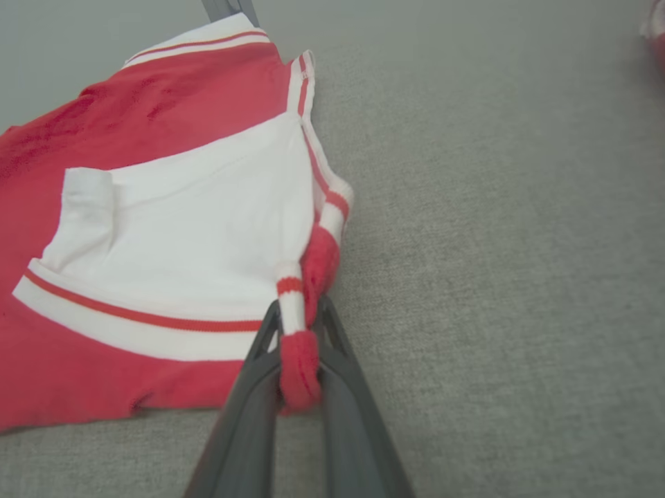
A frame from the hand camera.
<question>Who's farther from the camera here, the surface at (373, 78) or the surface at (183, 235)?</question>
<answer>The surface at (373, 78)</answer>
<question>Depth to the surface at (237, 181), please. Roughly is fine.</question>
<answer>15 centimetres</answer>
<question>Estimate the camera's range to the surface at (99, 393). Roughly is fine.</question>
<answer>11 centimetres</answer>
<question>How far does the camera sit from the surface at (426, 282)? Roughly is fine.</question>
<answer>12 centimetres</answer>
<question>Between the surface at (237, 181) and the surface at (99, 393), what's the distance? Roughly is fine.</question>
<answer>10 centimetres</answer>
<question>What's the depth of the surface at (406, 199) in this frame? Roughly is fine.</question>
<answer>14 centimetres</answer>
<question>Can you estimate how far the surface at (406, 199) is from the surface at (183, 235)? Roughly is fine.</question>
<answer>9 centimetres</answer>
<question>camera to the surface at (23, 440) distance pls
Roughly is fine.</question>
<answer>11 centimetres</answer>
